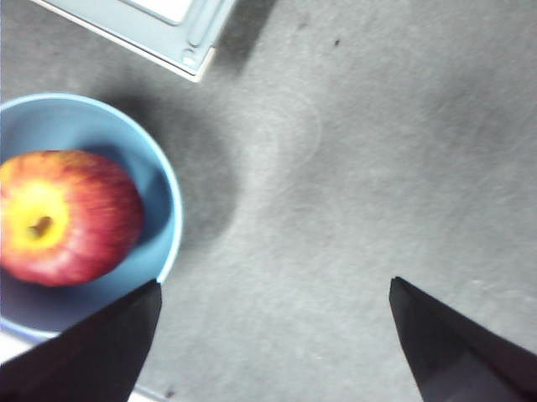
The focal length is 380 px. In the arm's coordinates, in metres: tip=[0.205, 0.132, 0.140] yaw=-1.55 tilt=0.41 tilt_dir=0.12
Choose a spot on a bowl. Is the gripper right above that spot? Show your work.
Bowl: at (164, 193)
Spot straight below the gripper: (282, 253)
Gap right in the image ≈ -0.073 m
Gap up in the image ≈ 0.038 m
Image right, in the arm's axes = (cos(yaw), sin(yaw)) = (cos(-1.55), sin(-1.55)) = (0.021, -1.000)
Image up, in the arm's axes = (-sin(yaw), cos(yaw)) = (1.000, 0.021)
Move = gap right · image right + gap up · image up = -0.073 · (0.021, -1.000) + 0.038 · (1.000, 0.021) = (0.036, 0.074) m
Goal = tip + move = (0.205, 0.132) + (0.036, 0.074) = (0.241, 0.206) m
Length of the move = √(0.036² + 0.074²) = 0.082 m
Lined up (within 0.02 m)? 0.082 ≥ 0.02, so no
